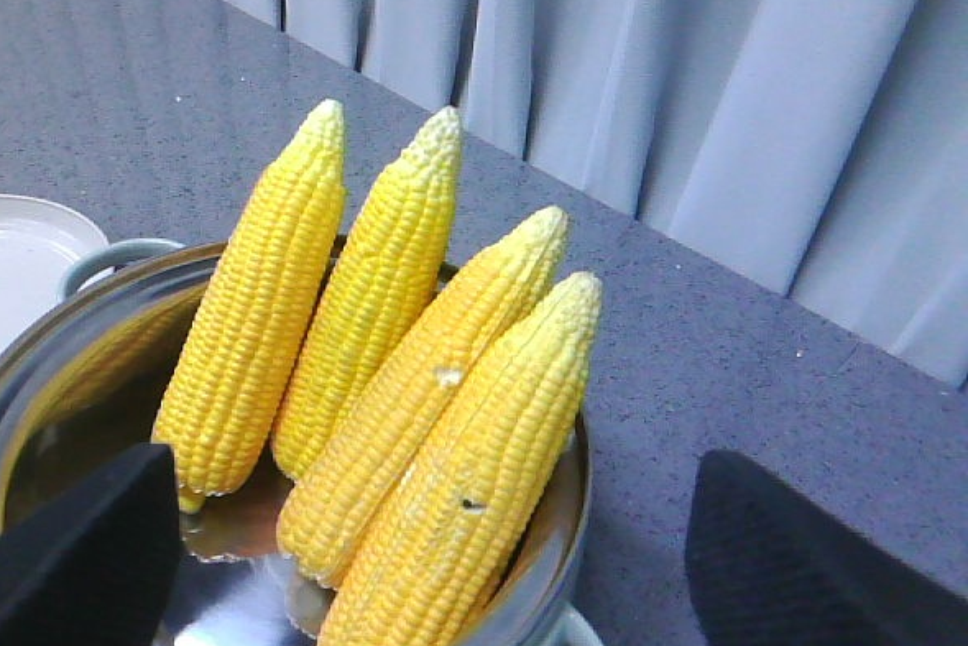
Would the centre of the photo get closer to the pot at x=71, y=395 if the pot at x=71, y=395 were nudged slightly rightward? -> Yes
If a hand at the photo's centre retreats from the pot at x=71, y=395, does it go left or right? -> Right
